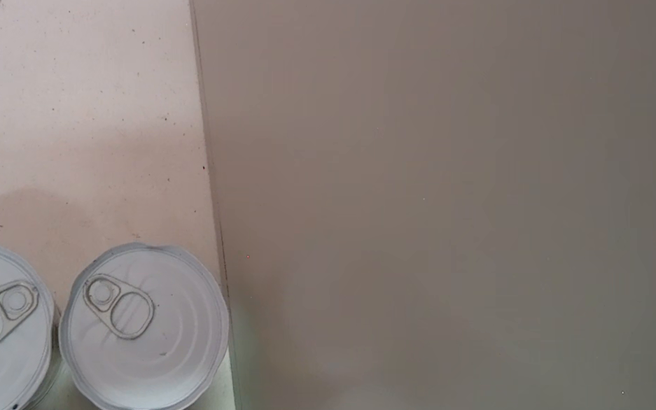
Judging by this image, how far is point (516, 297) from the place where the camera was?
0.092 metres

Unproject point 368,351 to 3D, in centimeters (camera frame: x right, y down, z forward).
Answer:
(1.0, 3.9, 13.5)

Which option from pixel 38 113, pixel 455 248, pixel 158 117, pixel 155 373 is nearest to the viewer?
pixel 455 248

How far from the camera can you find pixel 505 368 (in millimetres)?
94

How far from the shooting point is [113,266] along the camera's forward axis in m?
0.197

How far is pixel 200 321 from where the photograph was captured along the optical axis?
20.7 cm

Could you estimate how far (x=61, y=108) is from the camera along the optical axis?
10.55 inches

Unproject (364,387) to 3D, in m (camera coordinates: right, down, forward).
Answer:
(0.010, 0.049, 0.138)

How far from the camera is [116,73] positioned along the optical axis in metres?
0.292

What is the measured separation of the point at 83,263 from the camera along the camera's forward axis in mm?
245

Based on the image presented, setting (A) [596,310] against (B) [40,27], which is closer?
(A) [596,310]

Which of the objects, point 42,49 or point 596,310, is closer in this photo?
point 596,310

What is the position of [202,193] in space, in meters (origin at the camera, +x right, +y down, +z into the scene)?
(-0.081, -0.007, 0.292)

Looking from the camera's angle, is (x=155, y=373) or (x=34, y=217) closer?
(x=155, y=373)

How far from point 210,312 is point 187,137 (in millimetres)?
132

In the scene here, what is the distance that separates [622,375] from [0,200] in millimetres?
277

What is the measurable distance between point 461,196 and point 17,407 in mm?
178

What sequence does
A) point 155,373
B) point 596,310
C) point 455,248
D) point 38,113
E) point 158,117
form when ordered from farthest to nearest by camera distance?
point 158,117 → point 38,113 → point 155,373 → point 455,248 → point 596,310

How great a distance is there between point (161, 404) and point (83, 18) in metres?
0.241

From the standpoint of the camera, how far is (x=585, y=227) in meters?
0.080

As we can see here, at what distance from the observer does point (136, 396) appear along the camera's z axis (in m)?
0.185
